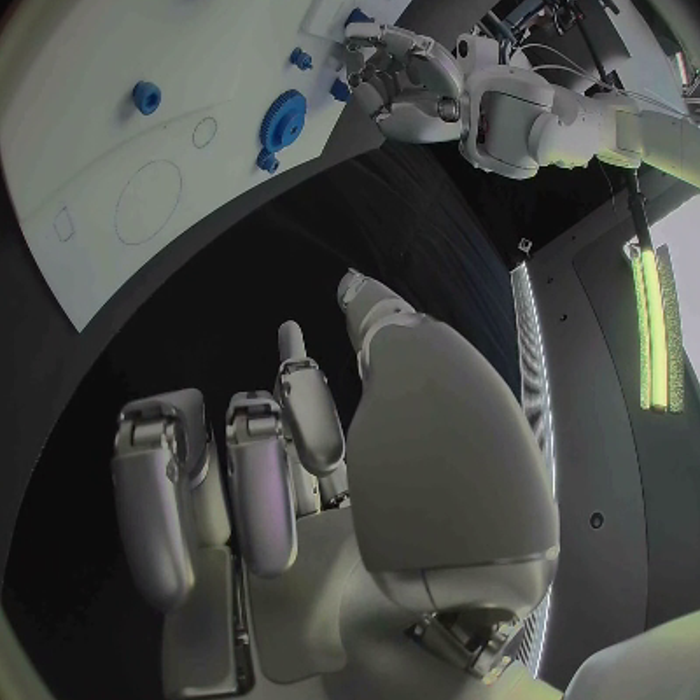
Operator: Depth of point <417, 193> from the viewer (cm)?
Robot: 144.0 centimetres
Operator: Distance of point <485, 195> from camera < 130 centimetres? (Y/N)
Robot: N
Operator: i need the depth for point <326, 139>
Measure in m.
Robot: 0.338 metres
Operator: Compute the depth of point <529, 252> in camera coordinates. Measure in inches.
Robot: 88.0 inches
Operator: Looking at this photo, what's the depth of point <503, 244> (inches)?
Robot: 90.4 inches
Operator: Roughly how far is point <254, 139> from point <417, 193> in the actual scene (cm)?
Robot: 151.4 centimetres
